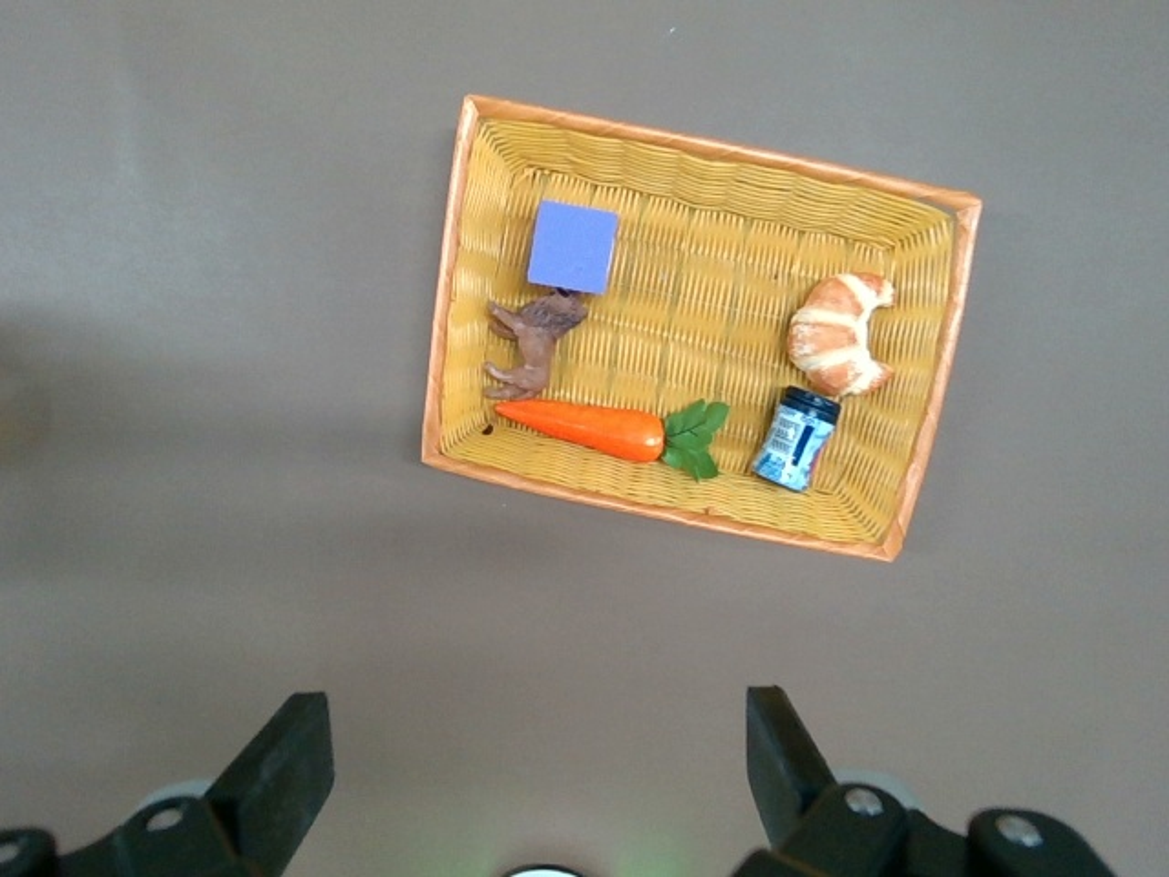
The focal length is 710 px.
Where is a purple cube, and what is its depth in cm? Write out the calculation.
Pixel: (574, 238)
Endpoints: (565, 287), (579, 207)
Size in the image = sqrt((579 - 565)^2 + (287 - 207)^2) = 81 px
Actual size: about 6.0 cm
Depth = focal length * actual size / size in the image = 710 * 6.0 / 81 = 52.6 cm
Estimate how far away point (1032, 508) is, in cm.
60.6
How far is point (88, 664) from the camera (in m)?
0.660
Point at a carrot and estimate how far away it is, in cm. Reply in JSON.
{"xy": [627, 433], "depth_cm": 58.1}
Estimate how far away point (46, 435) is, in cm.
63.0
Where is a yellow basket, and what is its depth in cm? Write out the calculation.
Pixel: (733, 229)
Endpoints: (439, 280), (947, 380)
Size in the image = sqrt((947 - 439)^2 + (380 - 280)^2) = 518 px
Actual size: about 39.1 cm
Depth = focal length * actual size / size in the image = 710 * 39.1 / 518 = 53.6 cm
